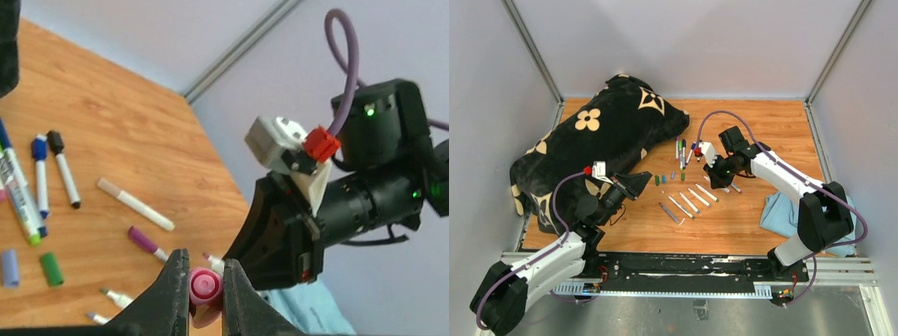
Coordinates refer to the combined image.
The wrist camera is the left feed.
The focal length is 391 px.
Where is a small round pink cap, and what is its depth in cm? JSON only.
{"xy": [204, 287], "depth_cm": 12.3}
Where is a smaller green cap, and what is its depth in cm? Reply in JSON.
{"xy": [52, 269], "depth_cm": 34.2}
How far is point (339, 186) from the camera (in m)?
0.348
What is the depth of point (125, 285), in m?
0.412
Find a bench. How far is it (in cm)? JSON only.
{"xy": [113, 103], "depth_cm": 63.9}
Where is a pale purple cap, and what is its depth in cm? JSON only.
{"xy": [7, 267], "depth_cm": 30.9}
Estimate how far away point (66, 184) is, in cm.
42.6
